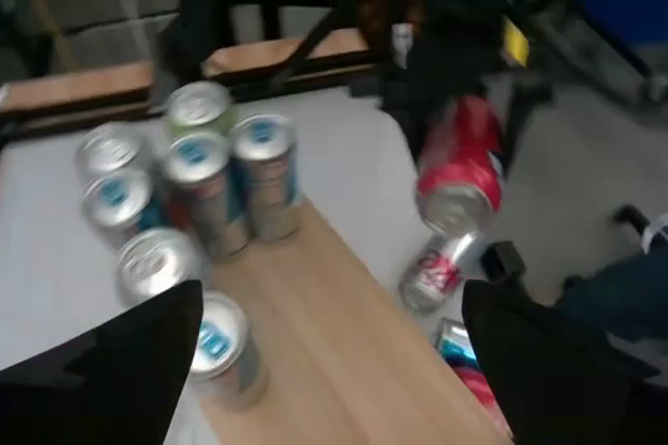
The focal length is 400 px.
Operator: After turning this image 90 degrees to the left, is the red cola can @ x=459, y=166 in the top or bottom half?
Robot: top
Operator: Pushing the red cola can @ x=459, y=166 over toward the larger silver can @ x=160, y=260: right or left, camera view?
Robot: left
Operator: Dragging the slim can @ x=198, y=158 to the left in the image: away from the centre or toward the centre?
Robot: away from the centre
